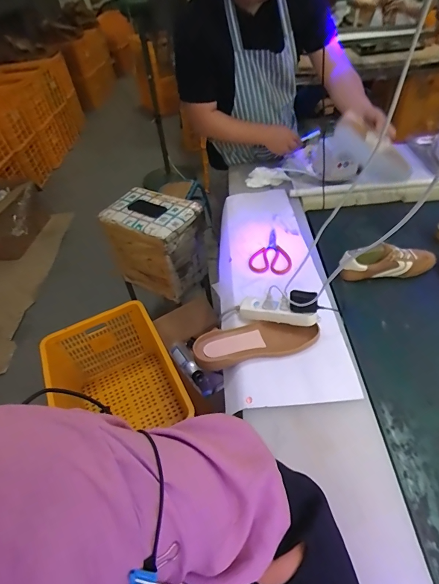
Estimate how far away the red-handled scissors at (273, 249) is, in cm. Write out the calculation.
Edges: (273, 229), (273, 273)
True size across the line of sight ≈ 12.5 cm
Apparent size = 273 − 229 = 44 px
Focal length ≈ 340 px
Depth = focal length × true size / apparent size = 340 × 12.5 / 44 = 96.6 cm
